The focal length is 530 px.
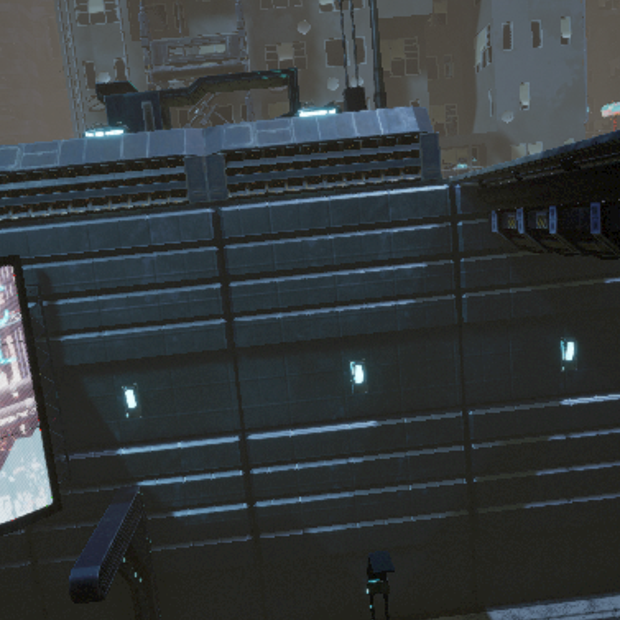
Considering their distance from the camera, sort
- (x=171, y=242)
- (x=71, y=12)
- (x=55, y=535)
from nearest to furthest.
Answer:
(x=171, y=242)
(x=55, y=535)
(x=71, y=12)

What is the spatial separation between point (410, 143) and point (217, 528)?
11415 millimetres

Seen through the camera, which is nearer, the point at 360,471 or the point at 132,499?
the point at 132,499

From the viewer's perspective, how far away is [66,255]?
42.3ft

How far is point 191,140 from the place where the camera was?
1343 centimetres

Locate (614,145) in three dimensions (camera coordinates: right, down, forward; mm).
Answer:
(5169, -2814, 9094)

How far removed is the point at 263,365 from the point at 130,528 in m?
5.07

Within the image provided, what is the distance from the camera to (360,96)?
50.7ft

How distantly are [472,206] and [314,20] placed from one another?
17473mm

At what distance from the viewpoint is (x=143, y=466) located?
13854mm

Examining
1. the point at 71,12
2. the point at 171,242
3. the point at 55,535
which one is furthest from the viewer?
the point at 71,12

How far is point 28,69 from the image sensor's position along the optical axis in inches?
2058

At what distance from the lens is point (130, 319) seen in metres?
13.2

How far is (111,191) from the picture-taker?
13.0 m

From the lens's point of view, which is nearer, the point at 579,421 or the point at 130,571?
the point at 130,571

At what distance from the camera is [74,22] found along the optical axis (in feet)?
81.8

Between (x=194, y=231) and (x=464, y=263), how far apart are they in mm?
6917

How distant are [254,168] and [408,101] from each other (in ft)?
58.6

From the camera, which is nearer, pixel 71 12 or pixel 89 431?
pixel 89 431

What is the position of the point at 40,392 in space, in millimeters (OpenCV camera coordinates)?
(-6735, 2037, 12927)

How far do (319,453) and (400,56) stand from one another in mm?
22454

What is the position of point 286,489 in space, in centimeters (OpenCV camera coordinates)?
(-64, 479, 1425)

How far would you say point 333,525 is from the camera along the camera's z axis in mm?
14599
